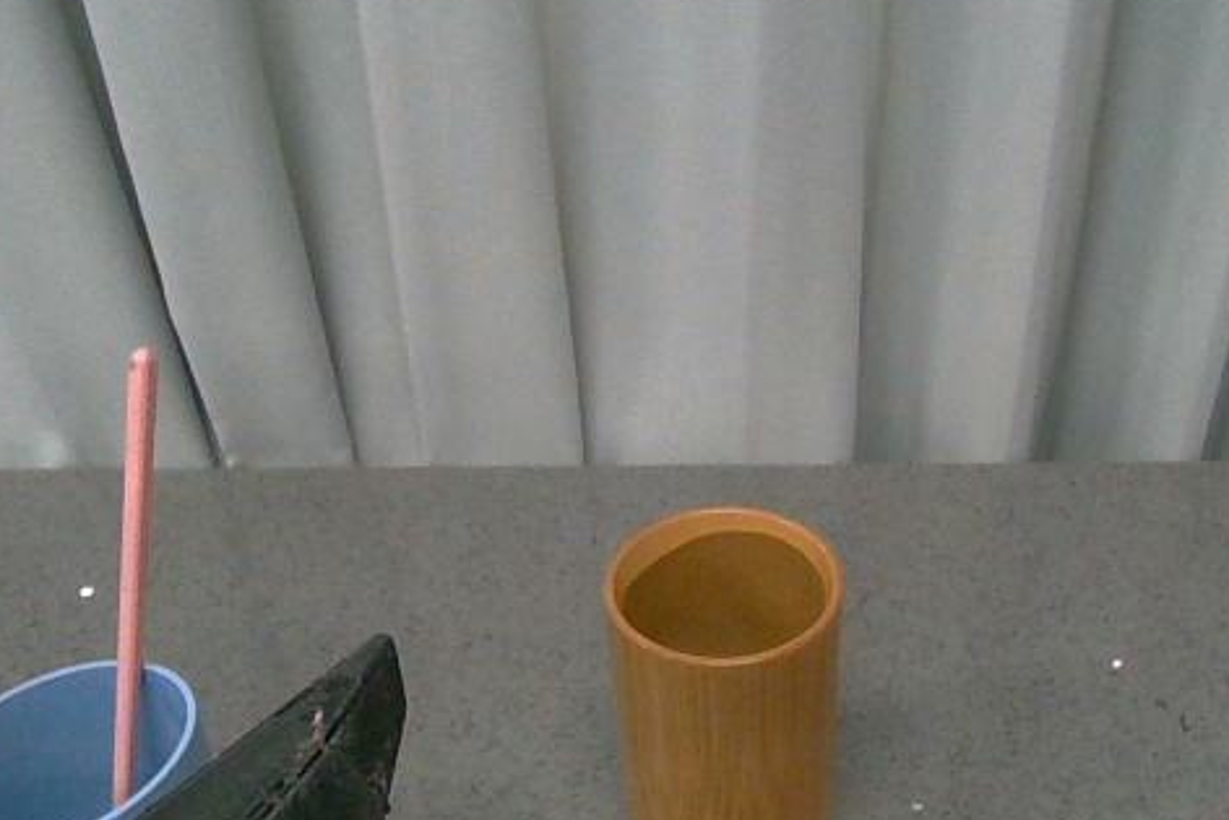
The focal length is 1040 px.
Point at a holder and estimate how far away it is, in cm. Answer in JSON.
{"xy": [722, 706], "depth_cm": 32.8}
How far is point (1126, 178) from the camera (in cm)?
60.2
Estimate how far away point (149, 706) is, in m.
0.32
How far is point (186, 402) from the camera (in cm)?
62.2
